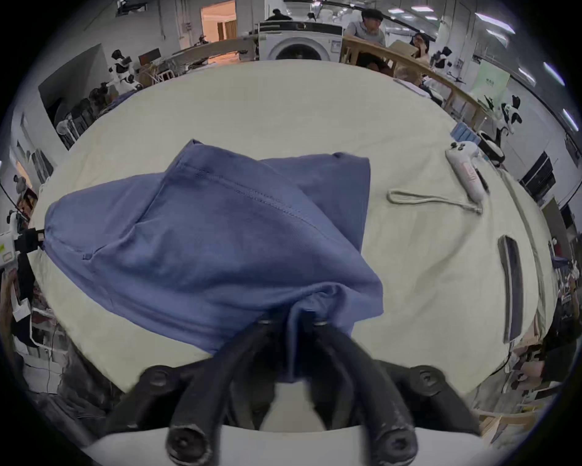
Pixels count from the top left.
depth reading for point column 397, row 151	196mm
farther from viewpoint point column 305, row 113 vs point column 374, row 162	point column 305, row 113
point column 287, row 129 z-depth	200mm
